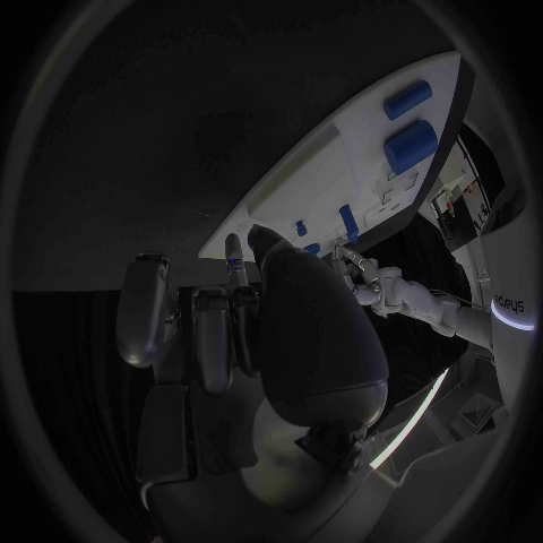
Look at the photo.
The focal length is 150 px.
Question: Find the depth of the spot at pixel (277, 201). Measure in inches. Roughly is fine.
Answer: Estimated at 6 in.

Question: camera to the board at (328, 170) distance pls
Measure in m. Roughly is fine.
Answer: 0.12 m or so.

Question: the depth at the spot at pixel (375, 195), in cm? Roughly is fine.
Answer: Roughly 22 cm from the viewpoint.

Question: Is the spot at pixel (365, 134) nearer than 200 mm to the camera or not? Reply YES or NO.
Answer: YES.

